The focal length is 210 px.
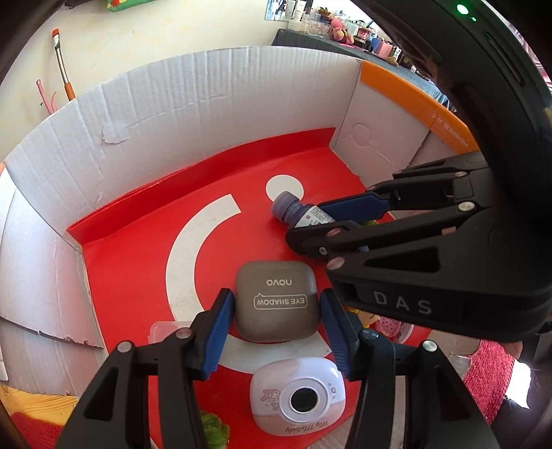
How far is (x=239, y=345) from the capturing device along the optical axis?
110 millimetres

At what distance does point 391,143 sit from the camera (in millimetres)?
150

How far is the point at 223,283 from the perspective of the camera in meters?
0.126

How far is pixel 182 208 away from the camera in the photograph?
0.145 metres

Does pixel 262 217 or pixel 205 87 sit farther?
pixel 262 217

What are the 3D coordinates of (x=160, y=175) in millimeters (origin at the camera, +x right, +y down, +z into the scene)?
(-76, -41, 124)

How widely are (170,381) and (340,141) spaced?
8.87 inches

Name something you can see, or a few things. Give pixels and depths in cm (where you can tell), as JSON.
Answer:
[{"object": "clear small container", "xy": [166, 330]}, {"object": "white cardboard box", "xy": [173, 114], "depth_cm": 9.4}, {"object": "grey eye shadow case", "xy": [276, 304], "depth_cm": 10.8}]

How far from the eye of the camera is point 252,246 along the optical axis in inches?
5.53

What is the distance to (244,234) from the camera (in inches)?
5.65

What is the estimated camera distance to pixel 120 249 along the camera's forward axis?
123 millimetres

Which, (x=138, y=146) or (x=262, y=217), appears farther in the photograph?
(x=262, y=217)

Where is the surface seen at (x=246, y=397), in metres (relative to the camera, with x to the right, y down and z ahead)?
(-0.016, 0.093, 0.095)

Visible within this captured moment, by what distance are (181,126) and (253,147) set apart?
61mm

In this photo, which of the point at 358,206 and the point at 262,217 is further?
the point at 262,217

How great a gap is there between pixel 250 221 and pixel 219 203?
0.091 feet

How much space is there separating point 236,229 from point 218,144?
60 mm

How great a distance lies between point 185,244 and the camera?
0.134 m
